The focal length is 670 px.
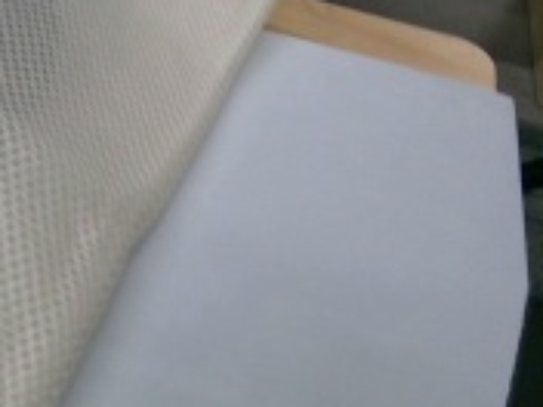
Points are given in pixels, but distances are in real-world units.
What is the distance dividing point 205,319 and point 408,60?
229 mm

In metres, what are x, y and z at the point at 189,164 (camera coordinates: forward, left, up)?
(0.282, 0.035, 0.016)

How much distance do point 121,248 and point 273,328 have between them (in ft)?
0.197

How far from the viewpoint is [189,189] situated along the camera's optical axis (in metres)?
0.274

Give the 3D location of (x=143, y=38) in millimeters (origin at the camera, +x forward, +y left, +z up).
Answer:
(296, 57, 72)

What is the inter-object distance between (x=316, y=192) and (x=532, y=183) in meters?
0.894

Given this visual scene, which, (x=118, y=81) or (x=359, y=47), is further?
(x=359, y=47)

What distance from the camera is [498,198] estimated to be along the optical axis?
0.313m

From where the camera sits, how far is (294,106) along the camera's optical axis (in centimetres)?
32.7

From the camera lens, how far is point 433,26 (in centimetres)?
159.5

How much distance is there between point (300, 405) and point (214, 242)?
0.072 m

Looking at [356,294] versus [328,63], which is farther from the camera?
[328,63]

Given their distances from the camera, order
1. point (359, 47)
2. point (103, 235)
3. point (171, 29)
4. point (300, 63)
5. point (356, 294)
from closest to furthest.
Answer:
point (103, 235) < point (356, 294) < point (171, 29) < point (300, 63) < point (359, 47)

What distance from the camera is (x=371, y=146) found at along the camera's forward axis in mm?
319

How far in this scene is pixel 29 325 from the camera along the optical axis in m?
0.186

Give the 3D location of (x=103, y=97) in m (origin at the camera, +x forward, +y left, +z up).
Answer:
(0.257, 0.065, 0.041)

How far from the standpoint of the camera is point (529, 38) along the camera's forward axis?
1.634 m

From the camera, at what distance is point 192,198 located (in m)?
0.271

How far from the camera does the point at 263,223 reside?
0.271 m

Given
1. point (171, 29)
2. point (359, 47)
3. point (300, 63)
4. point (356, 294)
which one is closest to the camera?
point (356, 294)

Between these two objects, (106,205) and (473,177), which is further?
(473,177)

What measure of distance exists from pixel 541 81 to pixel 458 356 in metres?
1.355

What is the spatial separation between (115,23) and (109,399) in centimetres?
16.3
